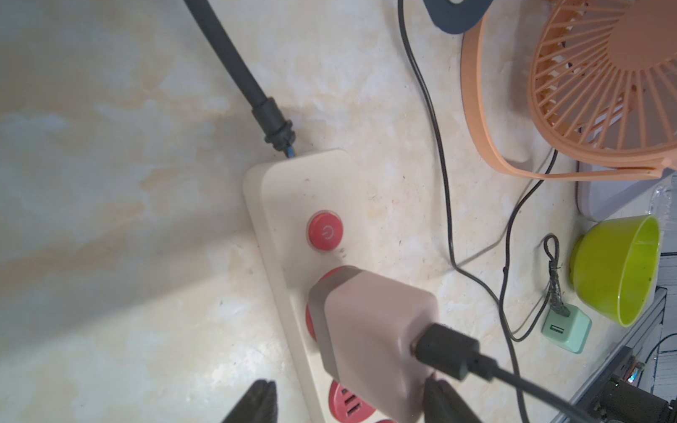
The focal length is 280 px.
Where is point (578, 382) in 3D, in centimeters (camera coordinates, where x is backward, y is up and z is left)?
(-37.5, -22.1, -33.3)

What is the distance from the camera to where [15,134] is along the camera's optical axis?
90mm

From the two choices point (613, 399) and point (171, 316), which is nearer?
point (171, 316)

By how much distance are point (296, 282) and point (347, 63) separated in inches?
4.14

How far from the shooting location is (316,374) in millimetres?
124

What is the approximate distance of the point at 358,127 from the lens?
0.154 metres

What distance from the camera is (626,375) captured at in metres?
0.438

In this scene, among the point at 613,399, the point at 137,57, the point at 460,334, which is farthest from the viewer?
the point at 613,399

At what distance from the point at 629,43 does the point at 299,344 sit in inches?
9.05

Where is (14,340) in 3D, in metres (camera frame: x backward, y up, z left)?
(-0.094, -0.041, 0.110)

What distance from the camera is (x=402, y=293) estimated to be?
0.095 m

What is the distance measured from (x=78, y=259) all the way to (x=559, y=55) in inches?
10.90

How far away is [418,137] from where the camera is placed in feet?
0.580

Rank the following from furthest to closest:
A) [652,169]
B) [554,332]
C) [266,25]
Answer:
[554,332] > [652,169] > [266,25]

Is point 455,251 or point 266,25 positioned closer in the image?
point 266,25

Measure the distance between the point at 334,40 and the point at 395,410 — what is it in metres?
0.149

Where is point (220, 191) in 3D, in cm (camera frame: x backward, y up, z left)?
(-12.2, 0.8, 5.1)

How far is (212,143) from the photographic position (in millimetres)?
119

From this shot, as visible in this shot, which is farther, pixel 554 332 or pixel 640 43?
pixel 554 332

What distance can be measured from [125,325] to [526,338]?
1.107 feet

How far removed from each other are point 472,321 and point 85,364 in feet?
0.804

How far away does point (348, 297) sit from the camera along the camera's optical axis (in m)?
0.099

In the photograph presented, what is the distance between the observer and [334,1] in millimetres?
139
